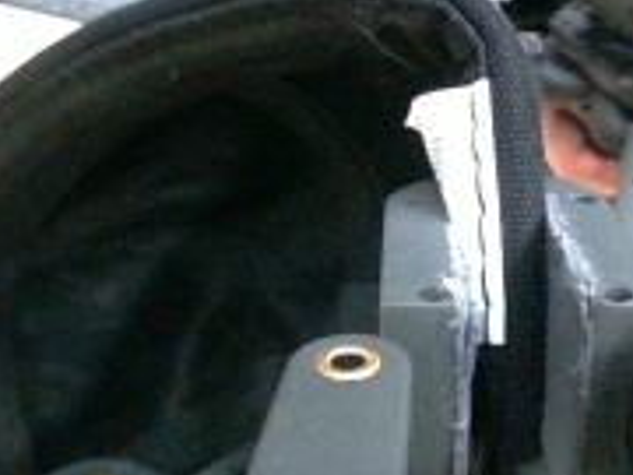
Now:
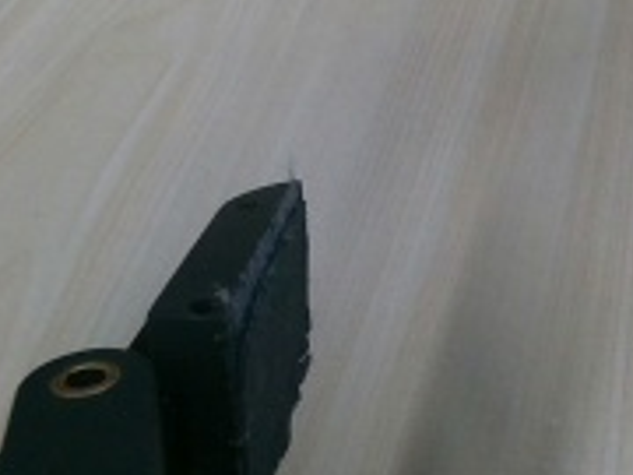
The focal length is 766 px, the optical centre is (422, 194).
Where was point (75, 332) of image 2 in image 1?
out of view
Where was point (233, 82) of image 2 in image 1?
out of view
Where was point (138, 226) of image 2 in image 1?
out of view
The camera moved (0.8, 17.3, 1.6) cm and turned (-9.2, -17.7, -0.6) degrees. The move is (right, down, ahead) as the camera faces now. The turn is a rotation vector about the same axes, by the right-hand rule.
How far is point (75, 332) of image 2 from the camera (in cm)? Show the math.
Match in image 1: out of view, so can't triangulate
Estimated depth ≈ 18.5 cm
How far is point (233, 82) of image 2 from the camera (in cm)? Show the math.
Match in image 1: out of view, so can't triangulate
Estimated depth ≈ 22.7 cm
